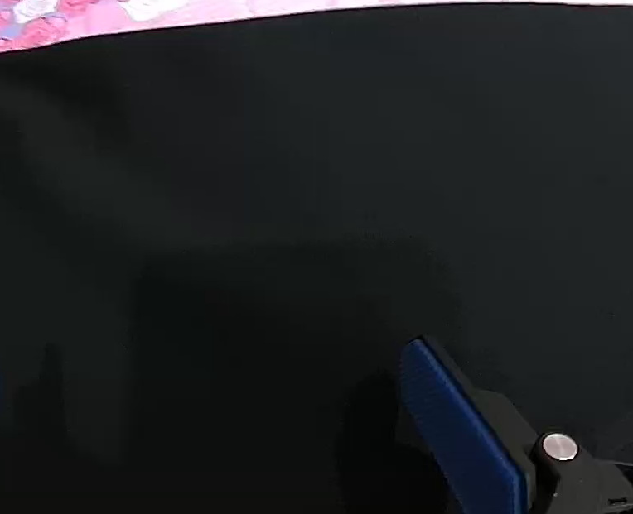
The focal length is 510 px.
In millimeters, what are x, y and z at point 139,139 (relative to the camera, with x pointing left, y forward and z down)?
(63, 173, -42)

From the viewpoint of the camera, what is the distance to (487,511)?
80 millimetres

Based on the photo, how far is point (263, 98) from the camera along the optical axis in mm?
178

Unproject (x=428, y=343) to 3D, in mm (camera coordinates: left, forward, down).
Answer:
(-26, 115, 20)

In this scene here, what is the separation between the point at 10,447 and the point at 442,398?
0.416 ft

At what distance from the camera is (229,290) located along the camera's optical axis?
152 millimetres

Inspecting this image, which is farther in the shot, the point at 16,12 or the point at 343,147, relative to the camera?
the point at 16,12

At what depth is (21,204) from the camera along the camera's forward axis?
0.164 meters

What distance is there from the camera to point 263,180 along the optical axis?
6.51 inches

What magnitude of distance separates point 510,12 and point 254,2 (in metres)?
0.126

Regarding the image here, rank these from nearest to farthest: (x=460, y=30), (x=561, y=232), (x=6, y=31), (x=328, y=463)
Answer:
(x=328, y=463) → (x=561, y=232) → (x=460, y=30) → (x=6, y=31)

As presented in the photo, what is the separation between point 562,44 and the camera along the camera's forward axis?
18.2cm

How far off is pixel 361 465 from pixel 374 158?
95 mm

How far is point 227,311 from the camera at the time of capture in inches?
5.88

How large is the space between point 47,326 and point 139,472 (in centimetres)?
5.7

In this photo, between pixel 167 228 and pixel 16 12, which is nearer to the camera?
pixel 167 228

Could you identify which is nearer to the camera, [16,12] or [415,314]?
[415,314]

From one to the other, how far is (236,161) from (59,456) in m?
0.112

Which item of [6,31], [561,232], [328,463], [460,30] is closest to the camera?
[328,463]

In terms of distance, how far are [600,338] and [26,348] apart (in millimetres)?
181

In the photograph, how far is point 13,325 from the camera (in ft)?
0.484

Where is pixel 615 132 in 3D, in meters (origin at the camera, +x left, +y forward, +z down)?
(-0.116, 0.166, -0.041)

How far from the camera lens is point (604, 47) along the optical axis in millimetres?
181
